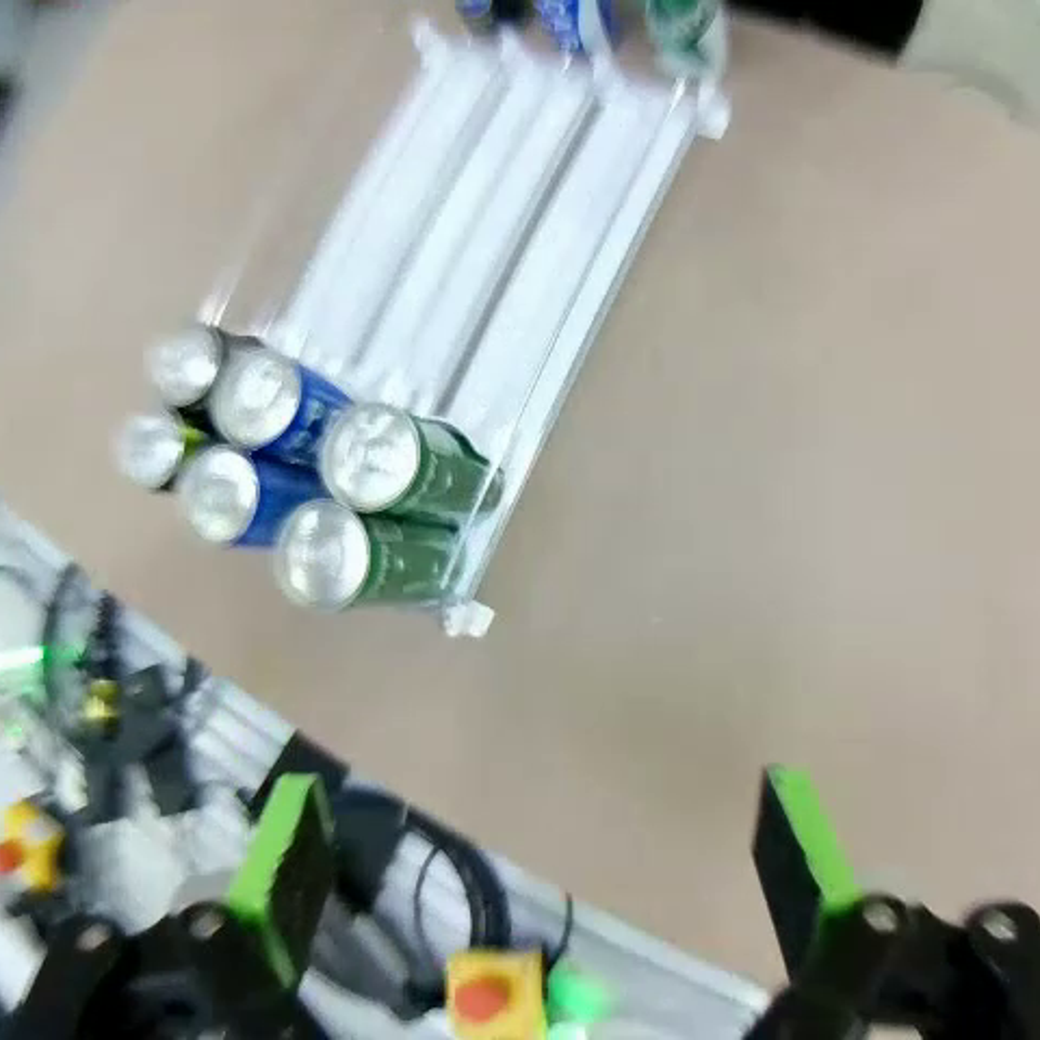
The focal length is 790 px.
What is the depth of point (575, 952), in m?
0.608
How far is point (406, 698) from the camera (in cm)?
50.1
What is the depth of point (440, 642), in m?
0.497
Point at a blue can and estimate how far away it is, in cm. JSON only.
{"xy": [271, 406], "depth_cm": 37.3}
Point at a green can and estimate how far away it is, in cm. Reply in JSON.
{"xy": [388, 460], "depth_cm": 35.8}
